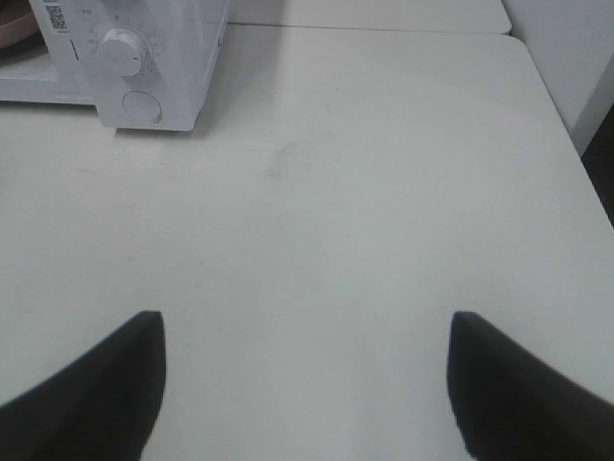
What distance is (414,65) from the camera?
62.6 cm

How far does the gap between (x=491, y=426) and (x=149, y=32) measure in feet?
1.397

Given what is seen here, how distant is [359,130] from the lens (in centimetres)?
54.6

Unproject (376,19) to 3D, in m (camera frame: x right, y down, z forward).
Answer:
(0.096, -0.291, 0.694)

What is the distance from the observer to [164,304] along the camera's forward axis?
408 millimetres

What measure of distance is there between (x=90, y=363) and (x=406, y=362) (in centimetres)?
31.8

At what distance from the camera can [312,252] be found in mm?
441

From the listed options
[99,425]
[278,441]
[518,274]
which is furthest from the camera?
[518,274]

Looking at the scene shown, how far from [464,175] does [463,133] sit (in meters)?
0.067

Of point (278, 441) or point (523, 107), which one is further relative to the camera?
point (523, 107)

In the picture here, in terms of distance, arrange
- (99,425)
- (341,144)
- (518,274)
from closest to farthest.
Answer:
(99,425), (518,274), (341,144)

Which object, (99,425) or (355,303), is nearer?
(99,425)

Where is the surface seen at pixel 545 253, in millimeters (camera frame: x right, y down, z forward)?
(209, 20, 446)

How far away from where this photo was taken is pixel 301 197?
1.580ft

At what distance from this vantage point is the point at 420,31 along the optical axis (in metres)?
0.676

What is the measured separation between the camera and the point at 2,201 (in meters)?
0.473

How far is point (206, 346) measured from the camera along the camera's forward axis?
0.386 m

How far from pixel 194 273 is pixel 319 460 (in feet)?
0.583

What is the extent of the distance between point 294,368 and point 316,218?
0.477 ft

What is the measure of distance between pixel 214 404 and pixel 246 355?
0.041 m

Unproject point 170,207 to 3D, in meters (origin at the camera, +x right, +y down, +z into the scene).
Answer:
(-0.127, -0.022, 0.472)

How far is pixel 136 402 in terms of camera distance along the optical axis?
0.330 feet

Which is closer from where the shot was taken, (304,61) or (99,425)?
(99,425)
